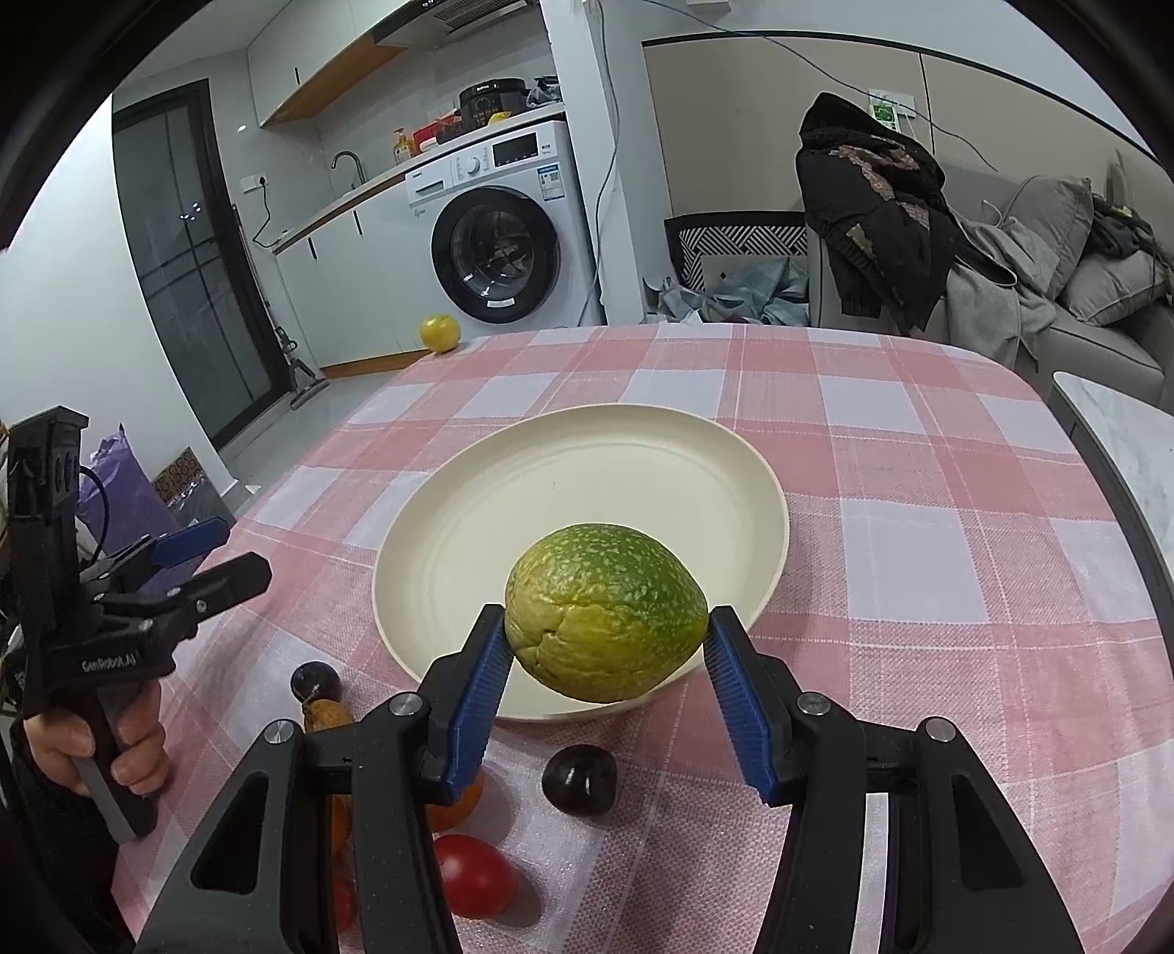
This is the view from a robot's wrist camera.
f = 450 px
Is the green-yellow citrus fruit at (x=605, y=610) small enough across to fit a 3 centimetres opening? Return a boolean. False
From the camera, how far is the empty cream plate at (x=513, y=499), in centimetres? ~25.7 centimetres.
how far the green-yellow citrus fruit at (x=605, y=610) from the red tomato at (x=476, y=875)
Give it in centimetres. ~9.5 centimetres.
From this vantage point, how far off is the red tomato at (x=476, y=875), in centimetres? ~9.6 centimetres.
